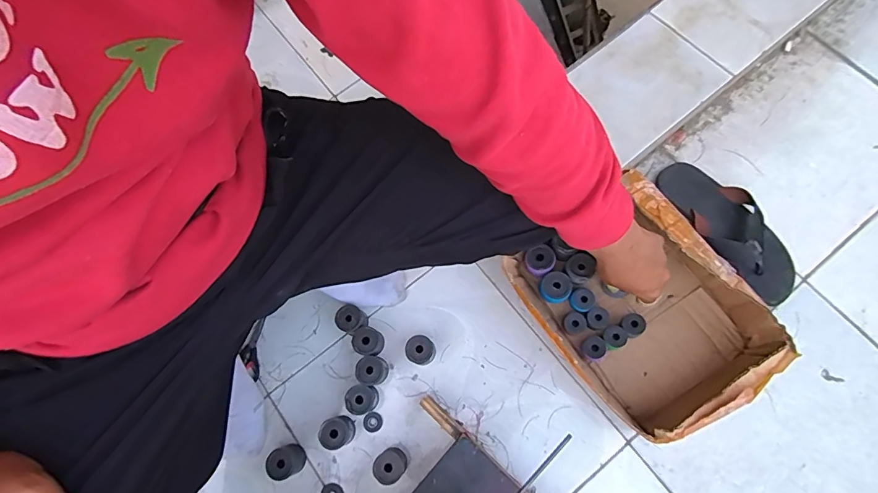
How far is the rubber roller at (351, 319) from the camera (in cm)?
71.8
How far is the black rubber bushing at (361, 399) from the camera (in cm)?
68.0
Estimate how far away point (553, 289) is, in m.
0.68
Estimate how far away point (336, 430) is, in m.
0.65
